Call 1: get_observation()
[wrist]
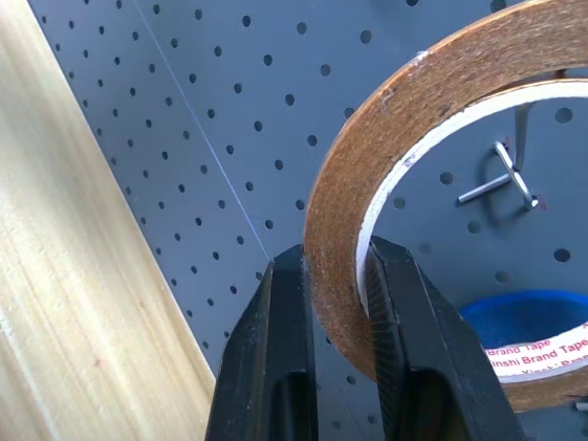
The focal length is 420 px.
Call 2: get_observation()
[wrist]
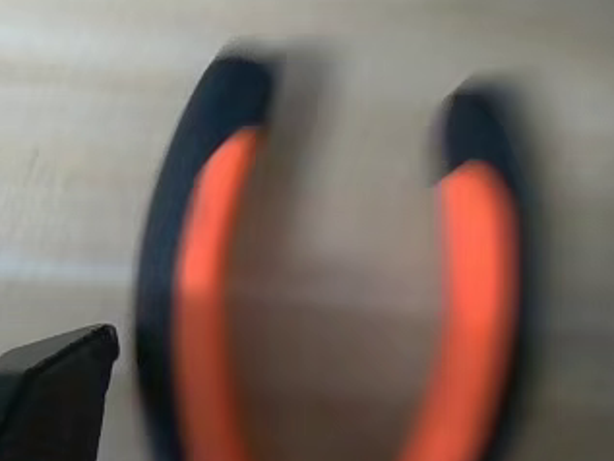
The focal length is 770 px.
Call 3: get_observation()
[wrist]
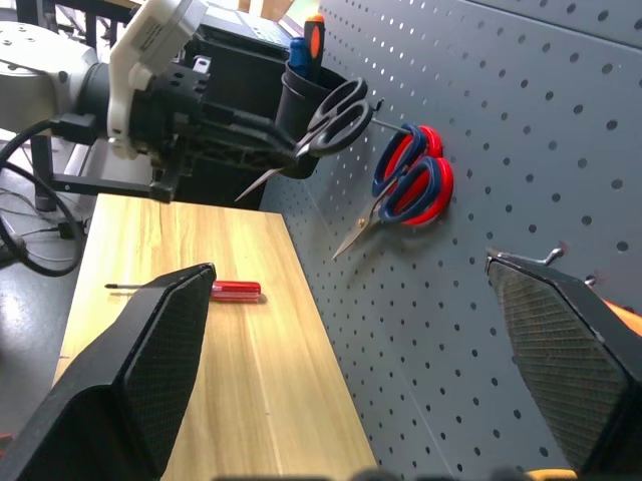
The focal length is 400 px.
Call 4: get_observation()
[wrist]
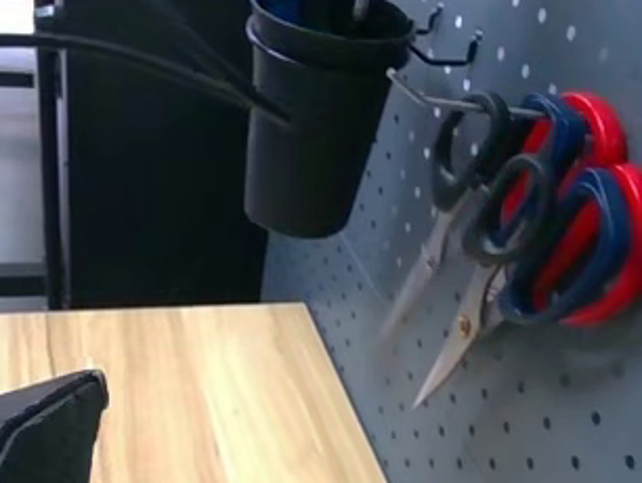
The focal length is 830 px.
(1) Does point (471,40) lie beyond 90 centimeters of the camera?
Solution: No.
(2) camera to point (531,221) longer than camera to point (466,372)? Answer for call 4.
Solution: No.
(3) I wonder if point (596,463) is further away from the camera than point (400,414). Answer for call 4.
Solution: No.
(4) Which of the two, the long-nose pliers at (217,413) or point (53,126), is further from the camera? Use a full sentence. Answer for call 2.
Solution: Of the long-nose pliers at (217,413) and point (53,126), the one sitting further away is point (53,126).
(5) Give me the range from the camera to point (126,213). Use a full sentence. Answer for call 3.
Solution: Point (126,213) sits 56.1 centimeters from the camera.
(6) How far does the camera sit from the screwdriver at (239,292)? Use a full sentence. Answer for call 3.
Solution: The depth of the screwdriver at (239,292) is 49.0 centimeters.
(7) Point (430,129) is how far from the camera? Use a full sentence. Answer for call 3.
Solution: The distance from the camera to point (430,129) is 33.6 centimeters.
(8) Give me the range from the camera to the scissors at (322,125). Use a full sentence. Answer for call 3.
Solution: Looking through the camera, the scissors at (322,125) is about 36.8 centimeters away.
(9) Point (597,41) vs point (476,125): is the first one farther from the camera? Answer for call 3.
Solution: No.
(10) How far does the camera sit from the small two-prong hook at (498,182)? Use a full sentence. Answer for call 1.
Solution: The estimated depth of the small two-prong hook at (498,182) from the camera is 16.4 centimeters.
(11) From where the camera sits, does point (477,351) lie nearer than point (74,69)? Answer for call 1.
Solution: Yes.
